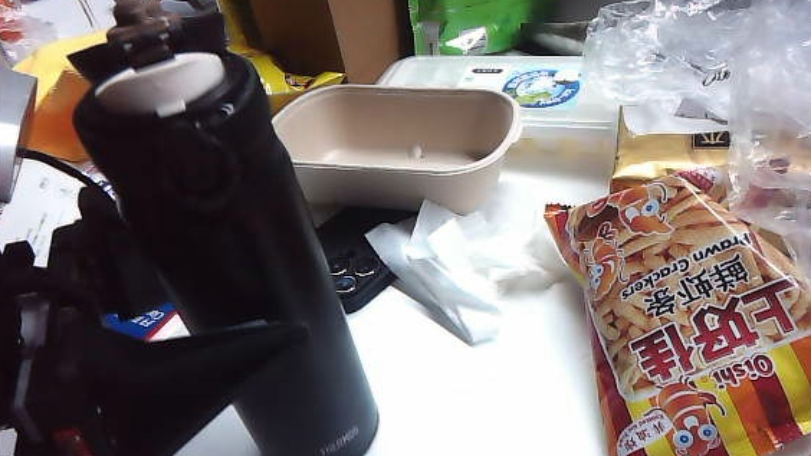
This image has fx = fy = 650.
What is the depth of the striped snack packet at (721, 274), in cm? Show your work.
Physical size ≈ 14.4 cm
Endpoints: (693, 171), (769, 451)
Size in pixels = √((769 − 693)² + (451 − 171)²) = 290 px
Distance from the camera = focal length × physical size / size in pixels = 650 × 14.4 / 290 = 32.3 cm
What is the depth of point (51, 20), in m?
0.864
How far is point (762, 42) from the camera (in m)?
0.360
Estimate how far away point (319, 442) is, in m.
0.315
